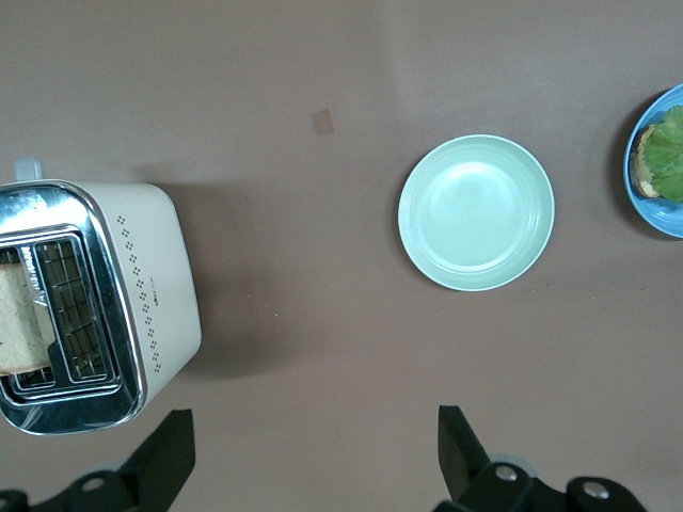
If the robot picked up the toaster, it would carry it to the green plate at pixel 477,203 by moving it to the right in the frame.
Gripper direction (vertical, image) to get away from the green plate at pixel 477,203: down.
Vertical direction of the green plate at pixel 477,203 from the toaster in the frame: up
